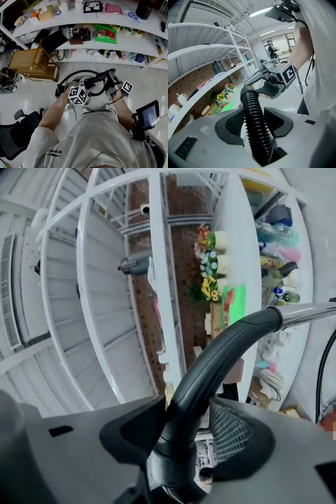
### dist the surface at (x=200, y=326) to the surface at (x=271, y=292) in mm? Answer in JSON.
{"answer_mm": 724}

### distance camera the surface at (x=251, y=276)
(Unit: mm) Answer in JSON.
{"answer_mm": 374}

### What is the distance between the camera and the surface at (x=95, y=271) in mm? Answer in JSON.
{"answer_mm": 595}

